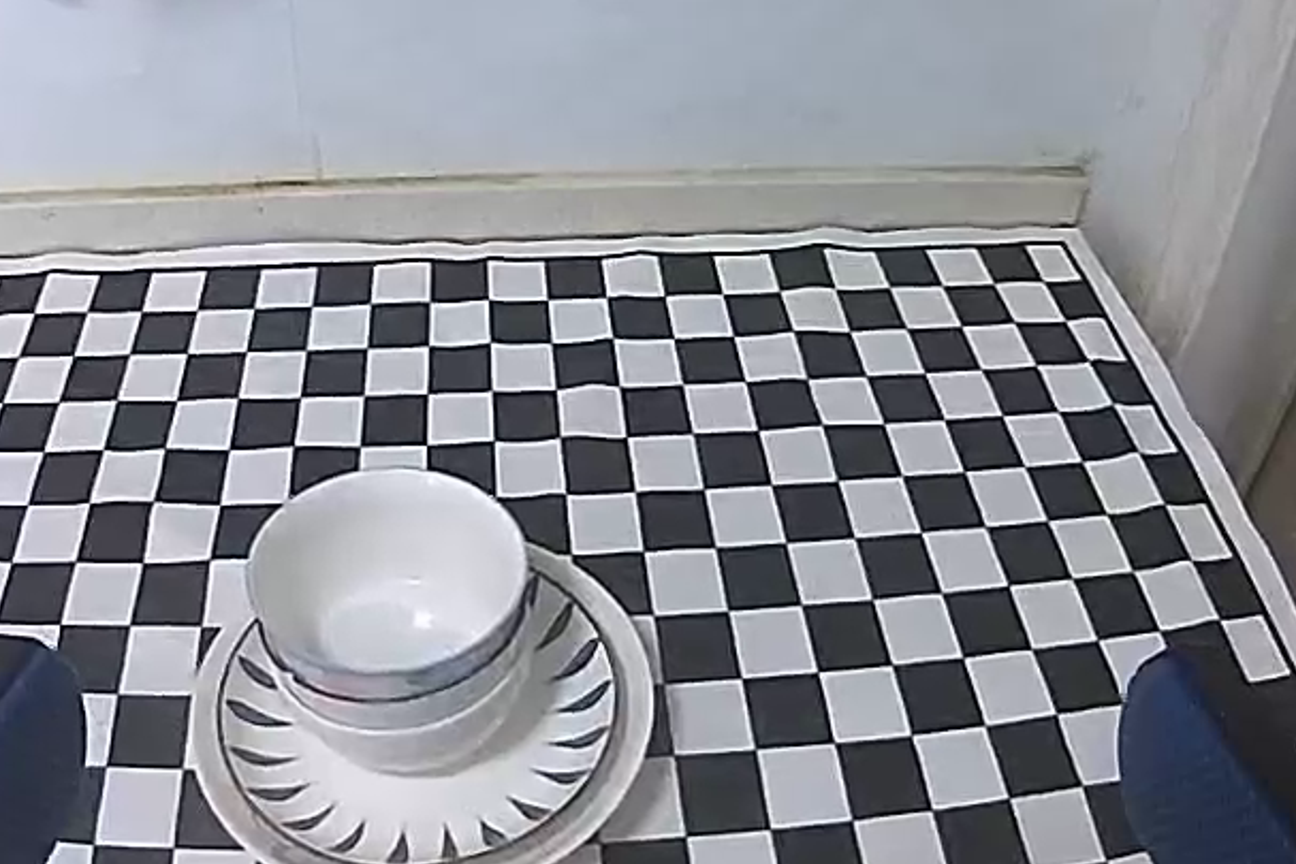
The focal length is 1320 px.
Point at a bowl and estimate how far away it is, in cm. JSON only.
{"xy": [387, 581], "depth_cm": 55.6}
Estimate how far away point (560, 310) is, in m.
0.838
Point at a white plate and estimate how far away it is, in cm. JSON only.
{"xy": [351, 830], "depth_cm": 51.2}
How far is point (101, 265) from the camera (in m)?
0.866
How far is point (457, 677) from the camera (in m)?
0.483
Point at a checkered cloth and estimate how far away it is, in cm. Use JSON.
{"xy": [897, 504], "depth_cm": 70.5}
